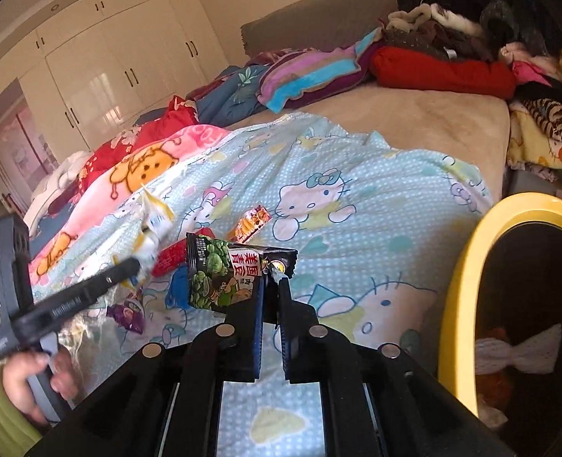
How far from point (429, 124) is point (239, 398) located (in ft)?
1.633

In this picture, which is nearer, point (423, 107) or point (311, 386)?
point (311, 386)

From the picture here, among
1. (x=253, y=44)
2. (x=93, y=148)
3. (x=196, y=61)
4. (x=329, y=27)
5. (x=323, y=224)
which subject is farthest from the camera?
(x=196, y=61)

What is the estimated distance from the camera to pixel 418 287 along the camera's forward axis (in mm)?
163

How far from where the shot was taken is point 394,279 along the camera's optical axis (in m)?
0.174

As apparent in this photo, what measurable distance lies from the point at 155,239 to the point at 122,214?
376 mm

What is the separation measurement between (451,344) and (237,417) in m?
0.146

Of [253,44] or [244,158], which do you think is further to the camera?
[253,44]

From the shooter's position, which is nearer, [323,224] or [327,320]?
[327,320]

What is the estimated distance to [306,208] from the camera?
277 mm

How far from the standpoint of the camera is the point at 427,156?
240 millimetres

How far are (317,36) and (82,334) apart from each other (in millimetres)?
1862

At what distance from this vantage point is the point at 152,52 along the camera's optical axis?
5.935 feet

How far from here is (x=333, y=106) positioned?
1.930ft

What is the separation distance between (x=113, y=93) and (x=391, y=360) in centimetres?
293.0

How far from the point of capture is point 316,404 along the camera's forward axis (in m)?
0.125

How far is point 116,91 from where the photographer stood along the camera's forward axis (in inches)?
69.75

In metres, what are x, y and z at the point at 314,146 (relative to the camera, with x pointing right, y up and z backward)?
(0.056, 0.134, -0.369)

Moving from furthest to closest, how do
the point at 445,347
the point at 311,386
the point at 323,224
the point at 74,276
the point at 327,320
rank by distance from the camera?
1. the point at 74,276
2. the point at 323,224
3. the point at 327,320
4. the point at 311,386
5. the point at 445,347

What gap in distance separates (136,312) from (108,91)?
2.758m

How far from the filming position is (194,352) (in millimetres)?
64

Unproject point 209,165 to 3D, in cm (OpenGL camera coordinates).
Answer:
(-14.7, 12.9, -45.6)

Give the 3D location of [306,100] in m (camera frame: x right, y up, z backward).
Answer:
(0.081, 0.394, -0.647)
